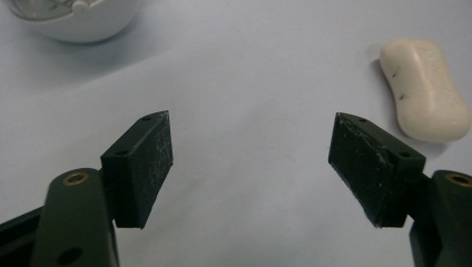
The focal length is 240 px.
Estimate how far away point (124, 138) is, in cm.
8.2
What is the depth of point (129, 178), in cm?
7.3
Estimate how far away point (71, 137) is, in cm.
15.2
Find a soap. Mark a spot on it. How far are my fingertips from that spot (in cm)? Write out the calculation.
Where the fingertips would meet: at (246, 123), depth ≈ 10.8 cm
Soap: at (425, 88), depth ≈ 17.8 cm
Ahead = object depth − fingertip depth = 17.8 − 10.8 = 7.0 cm
Right of the fingertips ≈ 13.6 cm
Down from the fingertips ≈ -2.9 cm
Total distance = √(ahead² + right² + down²) = √(7.0² + 13.6² + (-2.9)²) = 15.6 cm
